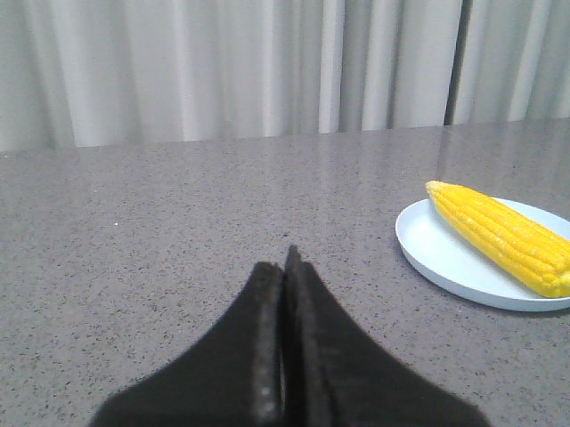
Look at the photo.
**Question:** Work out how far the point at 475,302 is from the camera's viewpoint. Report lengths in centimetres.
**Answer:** 36.2 cm

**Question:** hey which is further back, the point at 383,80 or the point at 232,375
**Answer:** The point at 383,80

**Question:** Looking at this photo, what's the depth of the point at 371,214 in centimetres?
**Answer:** 50.4 cm

